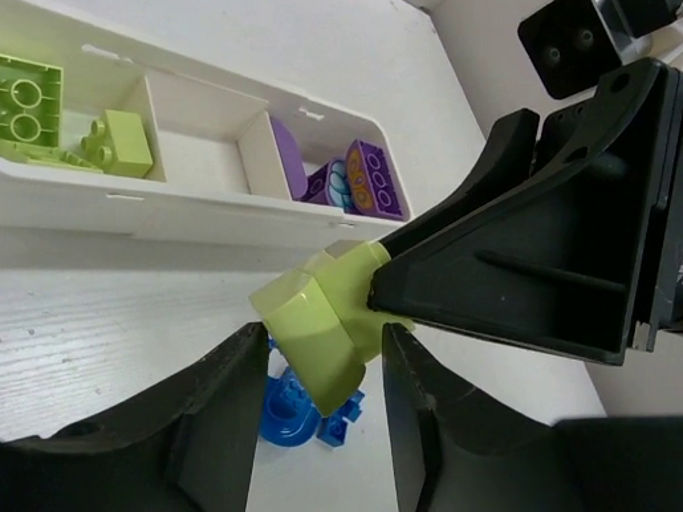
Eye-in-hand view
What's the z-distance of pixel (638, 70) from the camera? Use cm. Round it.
17 centimetres
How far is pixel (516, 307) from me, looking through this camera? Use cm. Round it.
16 centimetres
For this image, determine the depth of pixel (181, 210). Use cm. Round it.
27 centimetres
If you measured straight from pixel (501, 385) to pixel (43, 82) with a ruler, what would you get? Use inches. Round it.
18 inches
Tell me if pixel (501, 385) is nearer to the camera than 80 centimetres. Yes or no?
yes
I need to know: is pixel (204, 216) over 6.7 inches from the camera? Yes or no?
yes
